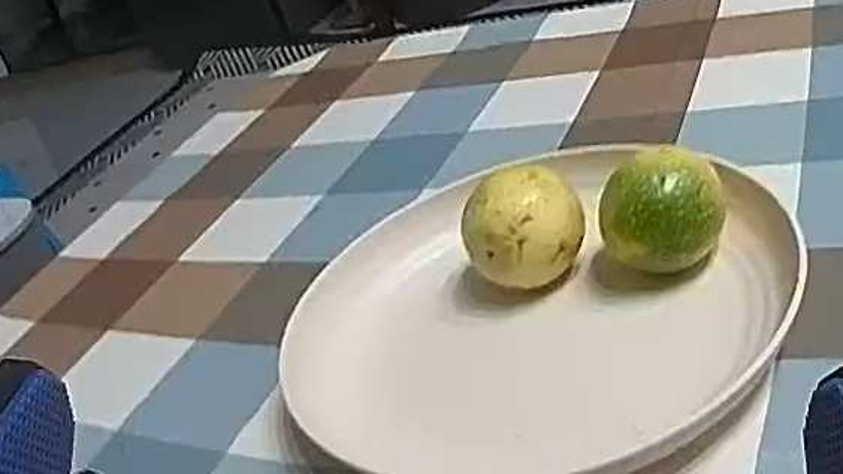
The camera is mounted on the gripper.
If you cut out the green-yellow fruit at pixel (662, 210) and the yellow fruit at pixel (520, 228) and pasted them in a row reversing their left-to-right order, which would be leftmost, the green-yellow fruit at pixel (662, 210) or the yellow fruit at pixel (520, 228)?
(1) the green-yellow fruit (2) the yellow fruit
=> (1) the green-yellow fruit
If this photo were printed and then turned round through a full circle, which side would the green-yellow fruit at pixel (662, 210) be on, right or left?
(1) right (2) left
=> (1) right
